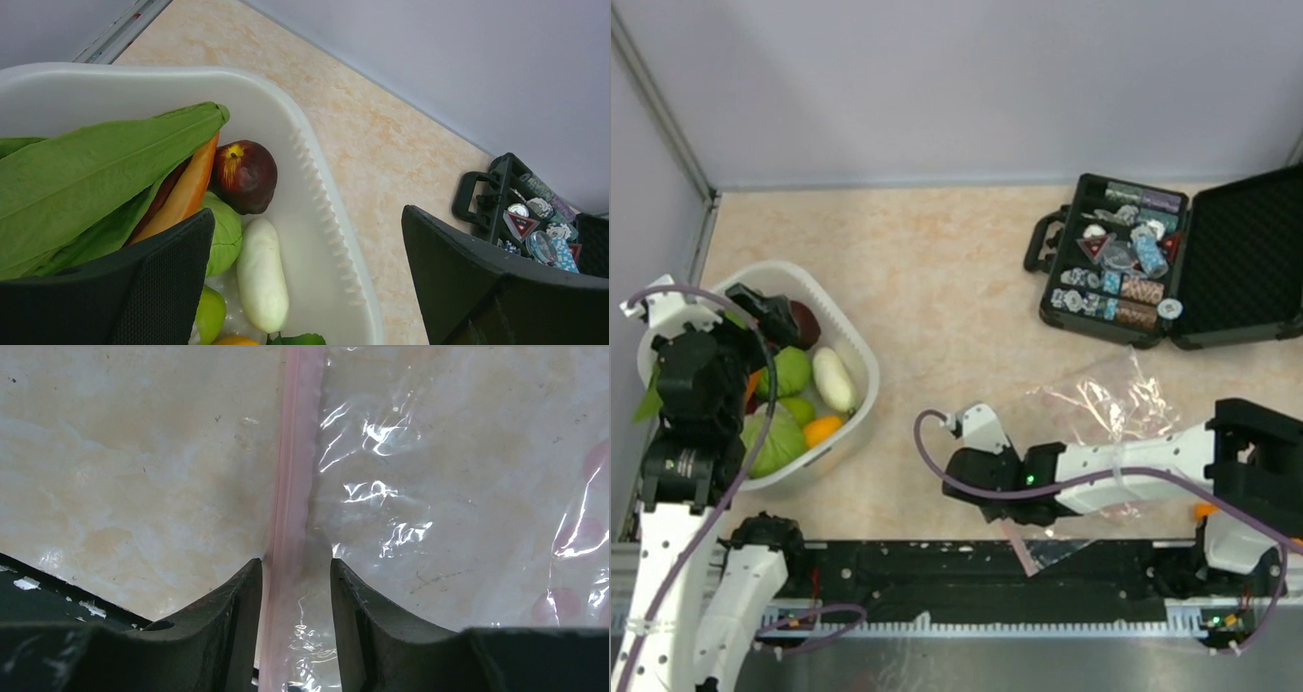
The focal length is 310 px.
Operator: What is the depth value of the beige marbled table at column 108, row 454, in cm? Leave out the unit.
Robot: 13.7
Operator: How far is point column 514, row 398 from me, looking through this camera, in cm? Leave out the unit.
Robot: 13.9
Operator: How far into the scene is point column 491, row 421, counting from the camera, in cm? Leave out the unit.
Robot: 14.1
